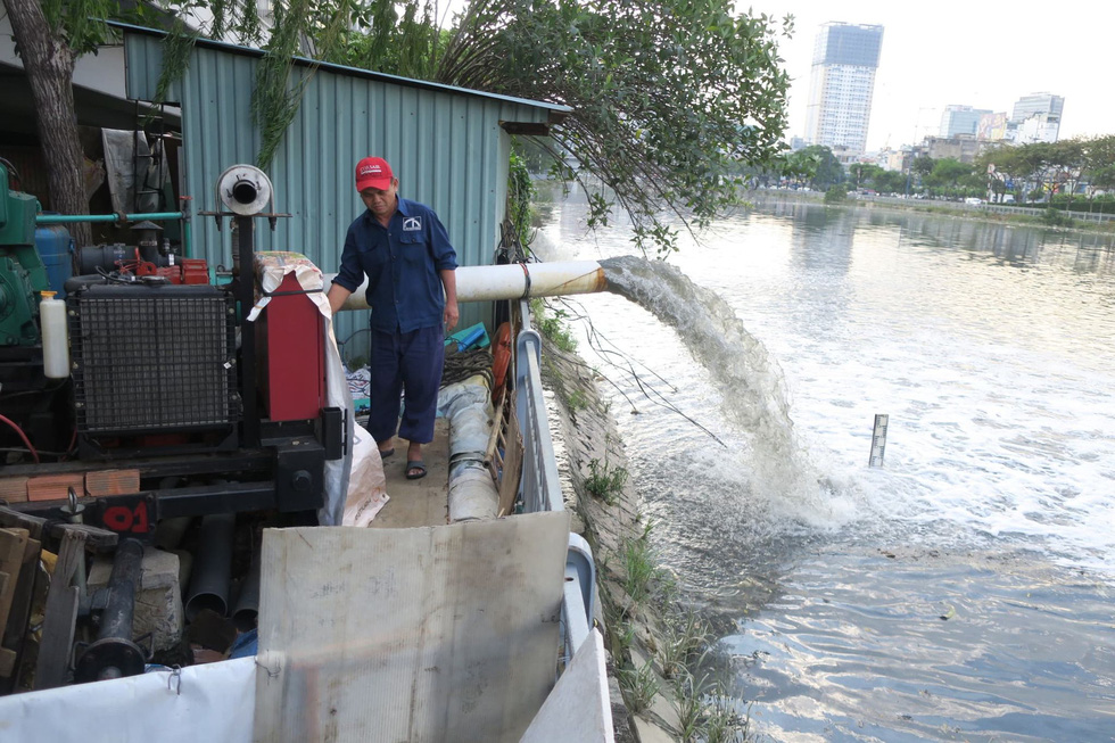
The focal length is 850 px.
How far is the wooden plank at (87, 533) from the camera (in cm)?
347.1
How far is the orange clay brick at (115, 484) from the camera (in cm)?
366.6
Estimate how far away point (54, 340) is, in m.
3.479
